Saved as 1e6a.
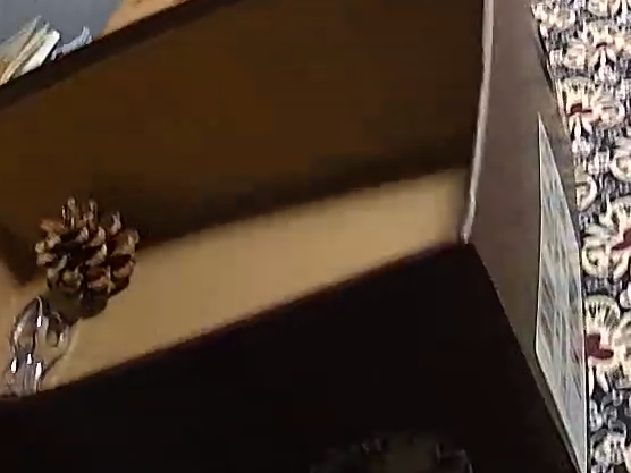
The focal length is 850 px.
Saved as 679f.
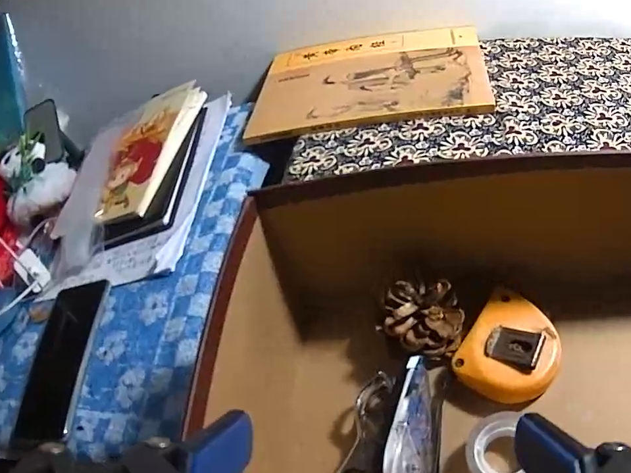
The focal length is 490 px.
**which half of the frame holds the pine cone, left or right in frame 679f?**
right

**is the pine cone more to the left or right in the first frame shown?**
left

